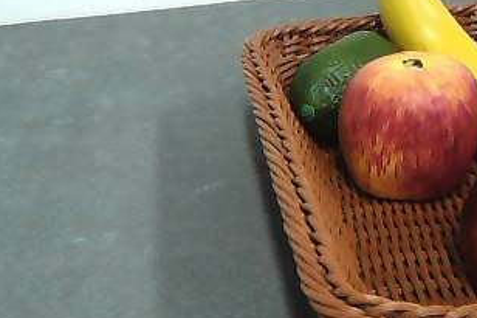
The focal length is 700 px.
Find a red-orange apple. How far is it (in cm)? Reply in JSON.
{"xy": [412, 109], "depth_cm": 32.2}
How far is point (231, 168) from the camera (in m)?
0.425
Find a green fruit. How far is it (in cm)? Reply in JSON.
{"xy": [322, 75], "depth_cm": 38.9}
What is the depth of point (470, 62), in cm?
38.3
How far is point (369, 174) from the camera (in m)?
0.348
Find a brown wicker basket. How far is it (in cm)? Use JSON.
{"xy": [384, 281], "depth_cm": 30.9}
